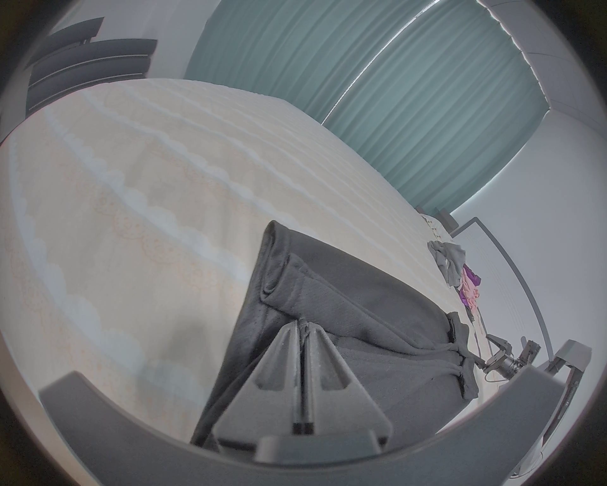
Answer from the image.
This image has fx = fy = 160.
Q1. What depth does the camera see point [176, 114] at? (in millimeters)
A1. 166

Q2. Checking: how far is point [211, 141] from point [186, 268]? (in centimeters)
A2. 17

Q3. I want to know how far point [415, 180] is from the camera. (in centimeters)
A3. 140

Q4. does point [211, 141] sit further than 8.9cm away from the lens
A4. yes

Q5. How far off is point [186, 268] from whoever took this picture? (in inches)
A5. 3

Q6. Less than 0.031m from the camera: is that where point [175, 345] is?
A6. no

